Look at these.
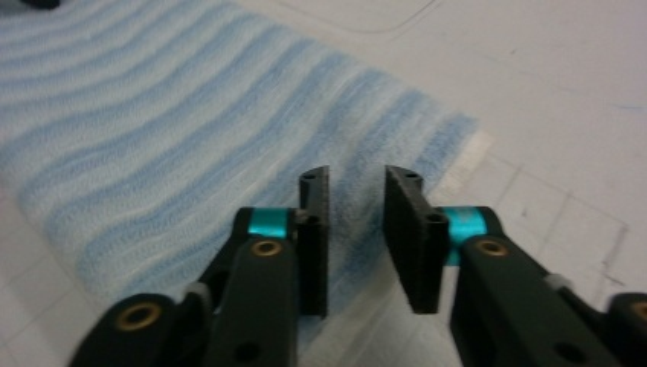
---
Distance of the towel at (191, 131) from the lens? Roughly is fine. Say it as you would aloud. One hundred forty-six millimetres
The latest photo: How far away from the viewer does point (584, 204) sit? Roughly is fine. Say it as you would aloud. One hundred twenty-five millimetres
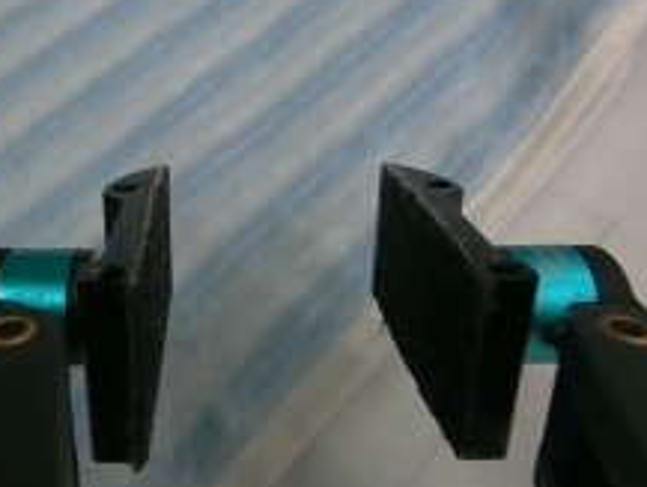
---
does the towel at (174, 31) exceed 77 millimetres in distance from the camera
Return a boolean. True
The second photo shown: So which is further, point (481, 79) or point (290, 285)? Point (481, 79)
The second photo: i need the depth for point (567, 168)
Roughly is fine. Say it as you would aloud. One hundred fifty-six millimetres
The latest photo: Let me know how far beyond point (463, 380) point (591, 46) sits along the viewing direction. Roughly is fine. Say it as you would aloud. Ninety-six millimetres
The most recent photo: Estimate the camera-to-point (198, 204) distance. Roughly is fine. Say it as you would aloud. One hundred forty millimetres
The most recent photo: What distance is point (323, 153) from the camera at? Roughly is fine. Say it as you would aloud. One hundred fifty millimetres
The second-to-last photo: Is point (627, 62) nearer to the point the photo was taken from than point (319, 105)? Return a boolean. False
